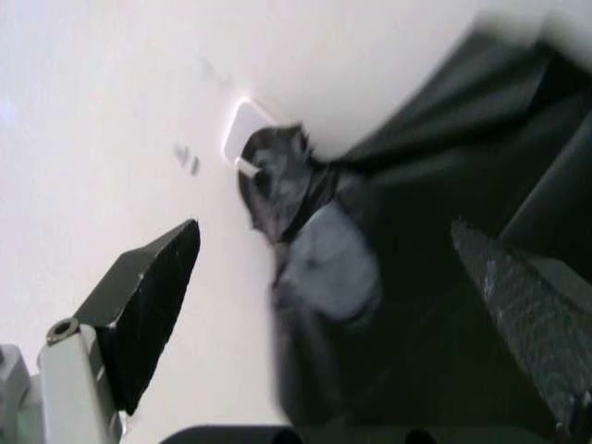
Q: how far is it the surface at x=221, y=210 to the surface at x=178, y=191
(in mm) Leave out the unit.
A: 51
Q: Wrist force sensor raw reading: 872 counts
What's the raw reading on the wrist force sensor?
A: The wrist force sensor reads 872 counts.
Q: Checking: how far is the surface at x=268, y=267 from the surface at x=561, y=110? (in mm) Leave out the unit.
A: 243
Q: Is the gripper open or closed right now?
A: open
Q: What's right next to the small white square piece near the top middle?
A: the bunched end of the black plastic
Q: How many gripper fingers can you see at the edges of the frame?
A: Two gripper fingers are visible, one on each side.
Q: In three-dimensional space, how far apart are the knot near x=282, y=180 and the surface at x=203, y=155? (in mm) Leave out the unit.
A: 106
